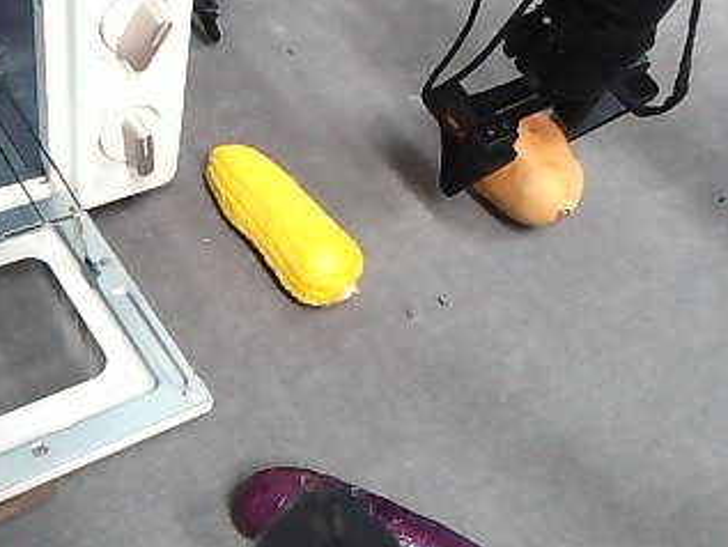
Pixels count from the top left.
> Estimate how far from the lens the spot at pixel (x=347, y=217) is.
0.670 m
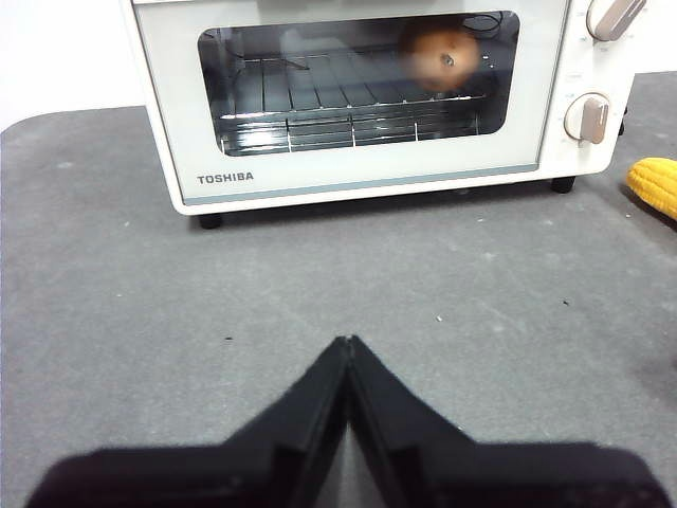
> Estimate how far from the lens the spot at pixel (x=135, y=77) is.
0.683 m
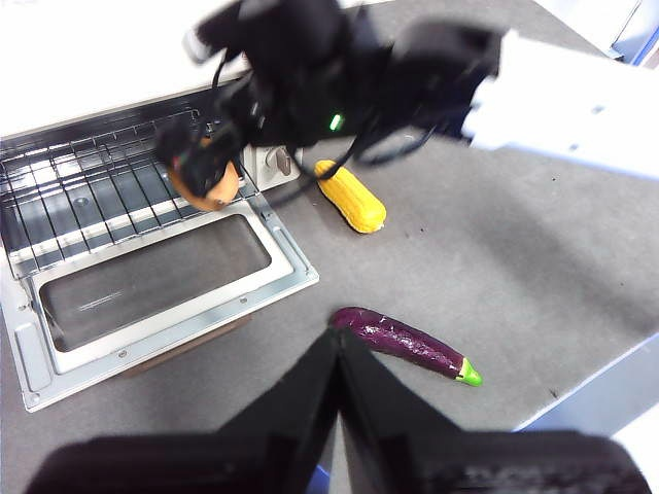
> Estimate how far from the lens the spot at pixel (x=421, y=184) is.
0.673 m
